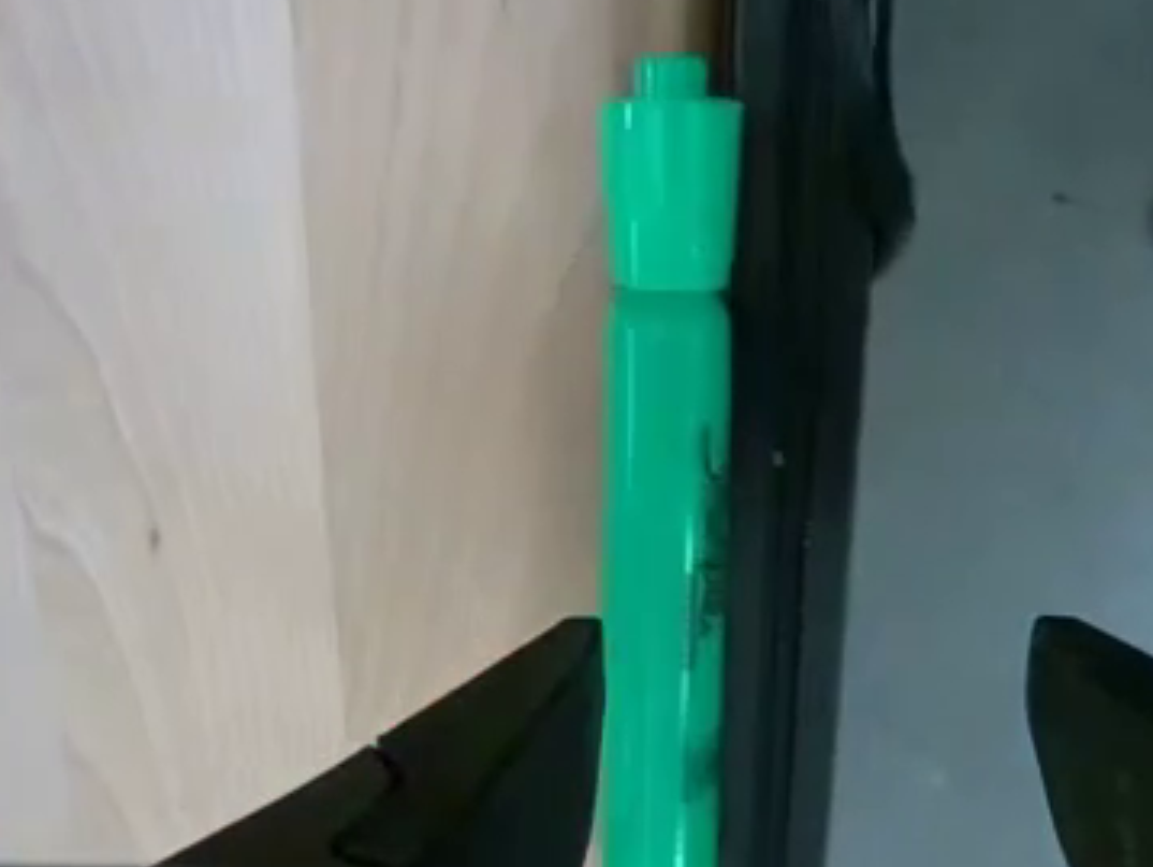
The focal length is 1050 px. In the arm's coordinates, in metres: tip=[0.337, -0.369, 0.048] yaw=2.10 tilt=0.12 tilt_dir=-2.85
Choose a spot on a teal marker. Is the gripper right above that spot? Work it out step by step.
Teal marker: at (668, 130)
Spot straight below the gripper: (755, 557)
Error right in the picture ~ -0.012 m
Error up in the picture ~ 0.057 m
Picture right, in the arm's axes = (cos(yaw), sin(yaw)) = (cos(2.10), sin(2.10)) = (-0.505, 0.863)
Picture up, in the arm's axes = (-sin(yaw), cos(yaw)) = (-0.863, -0.505)
Move = error right * picture right + error up * picture up = -0.012 * (-0.505, 0.863) + 0.057 * (-0.863, -0.505) = (-0.043, -0.039) m
New position = tip + move = (0.337, -0.369) + (-0.043, -0.039) = (0.294, -0.408) m
Length of the move = sqrt((-0.043)**2 + (-0.039)**2) = 0.058 m
Lined up (within 0.02 m)? 0.058 >= 0.02, so no
